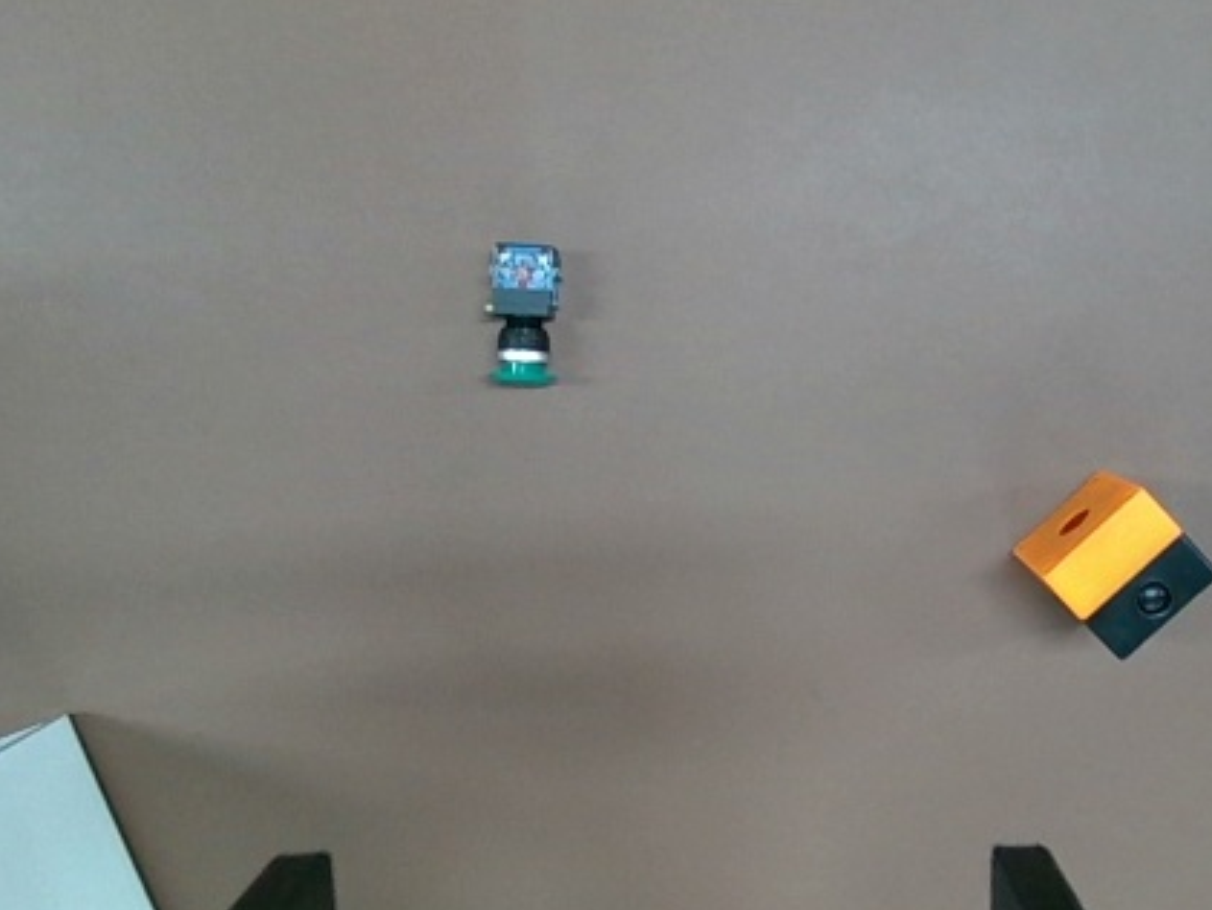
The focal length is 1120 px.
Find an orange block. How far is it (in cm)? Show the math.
Location: (1106, 534)
Opposite edges: (1048, 586), (1150, 493)
Apparent size = sqrt((1150 - 1048)**2 + (586 - 493)**2) = 138 px
True size ~ 7.2 cm
Distance from the camera = focal length * true size / apparent size = 1120 * 7.2 / 138 = 58.4 cm
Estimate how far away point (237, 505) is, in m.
0.668
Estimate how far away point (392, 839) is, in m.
0.693
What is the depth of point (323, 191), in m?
0.646
